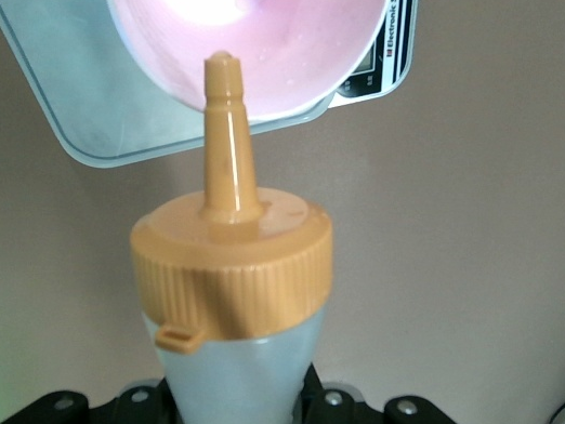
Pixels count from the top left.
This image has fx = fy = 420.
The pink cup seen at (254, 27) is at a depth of 17.8 centimeters.
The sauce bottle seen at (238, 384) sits 10.1 centimeters from the camera.
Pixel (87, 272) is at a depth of 30.5 centimeters.
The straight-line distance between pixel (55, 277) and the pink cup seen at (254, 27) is 23.3 centimeters.
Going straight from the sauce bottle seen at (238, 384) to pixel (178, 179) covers 19.7 centimeters.
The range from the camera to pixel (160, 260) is 9.0 centimeters.
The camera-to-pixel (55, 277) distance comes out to 30.0 centimeters.
